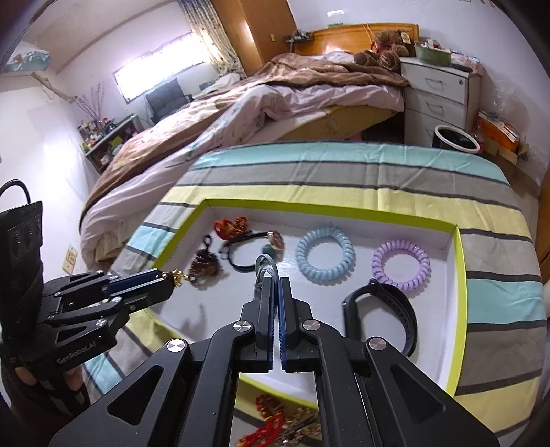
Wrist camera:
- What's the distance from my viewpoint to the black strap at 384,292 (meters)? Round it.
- 0.13m
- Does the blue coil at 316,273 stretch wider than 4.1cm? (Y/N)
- Y
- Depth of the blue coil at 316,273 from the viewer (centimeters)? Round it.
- 17cm
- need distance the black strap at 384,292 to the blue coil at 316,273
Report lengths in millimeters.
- 60mm
